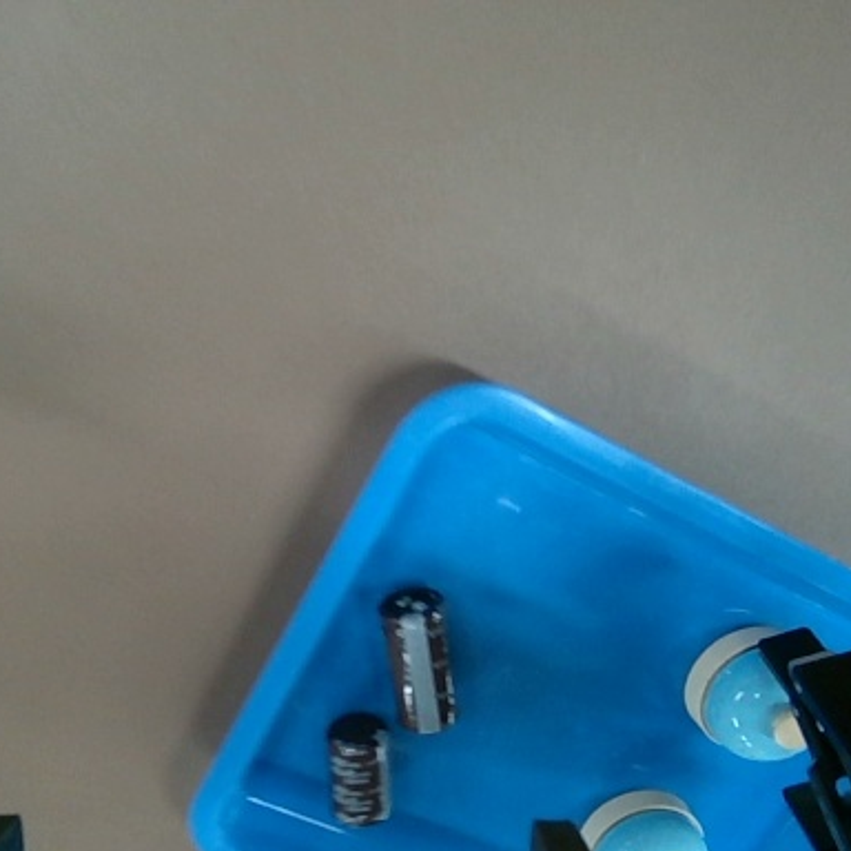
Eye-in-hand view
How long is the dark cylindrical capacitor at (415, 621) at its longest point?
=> 64 mm
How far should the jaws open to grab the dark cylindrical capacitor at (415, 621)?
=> 24 mm
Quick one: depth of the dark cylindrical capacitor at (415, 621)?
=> 367 mm
